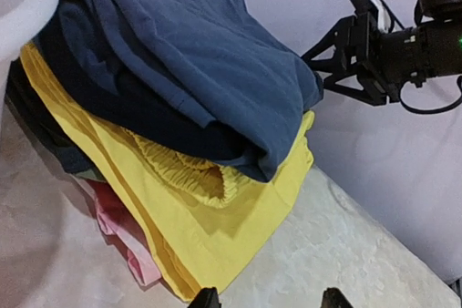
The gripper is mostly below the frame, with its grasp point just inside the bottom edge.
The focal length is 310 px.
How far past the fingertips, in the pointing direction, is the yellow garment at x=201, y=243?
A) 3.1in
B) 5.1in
A
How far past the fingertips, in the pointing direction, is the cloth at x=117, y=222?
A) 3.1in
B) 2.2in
A
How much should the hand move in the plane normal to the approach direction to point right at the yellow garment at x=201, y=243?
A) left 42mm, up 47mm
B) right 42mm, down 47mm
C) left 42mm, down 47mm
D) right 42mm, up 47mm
C
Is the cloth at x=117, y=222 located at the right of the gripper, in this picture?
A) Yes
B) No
B
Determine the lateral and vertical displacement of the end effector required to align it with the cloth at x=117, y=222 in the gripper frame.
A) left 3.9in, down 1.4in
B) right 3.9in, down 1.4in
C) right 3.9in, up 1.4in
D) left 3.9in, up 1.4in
A
